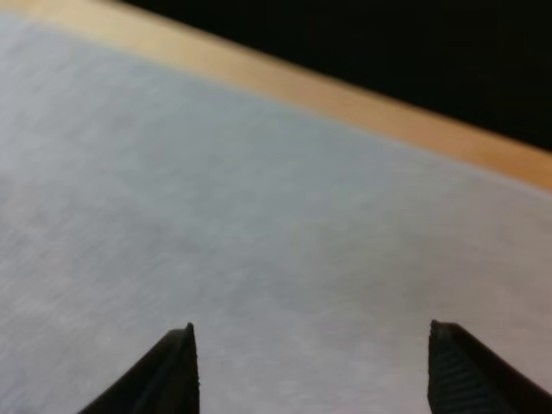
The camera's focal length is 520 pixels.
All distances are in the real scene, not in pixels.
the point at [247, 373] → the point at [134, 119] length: 243 millimeters.
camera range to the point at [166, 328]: 390 millimeters.
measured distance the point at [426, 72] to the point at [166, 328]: 318 millimeters.
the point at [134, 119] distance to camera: 467 millimeters.
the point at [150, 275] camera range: 407 millimeters.
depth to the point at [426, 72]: 481 millimeters.
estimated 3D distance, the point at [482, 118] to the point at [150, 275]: 307 millimeters.
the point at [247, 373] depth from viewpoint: 371 millimeters.
